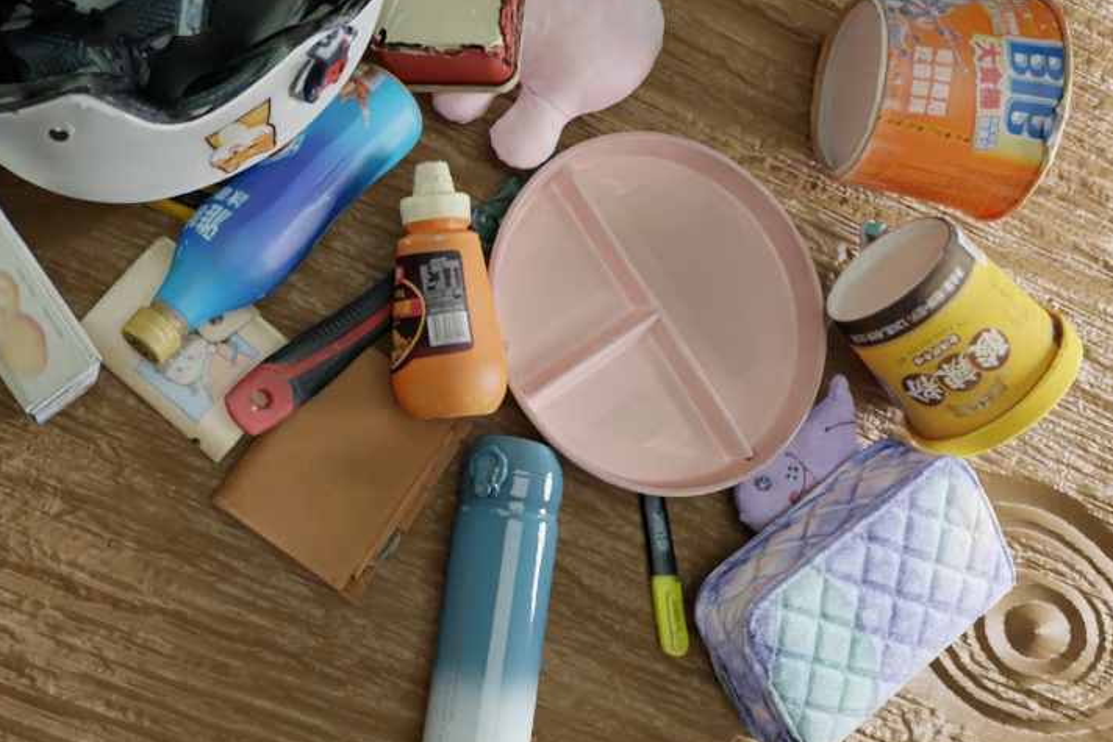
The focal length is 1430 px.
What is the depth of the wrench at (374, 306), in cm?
86.1
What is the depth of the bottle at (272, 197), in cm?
82.5
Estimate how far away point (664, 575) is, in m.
0.89
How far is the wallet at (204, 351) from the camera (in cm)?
84.4
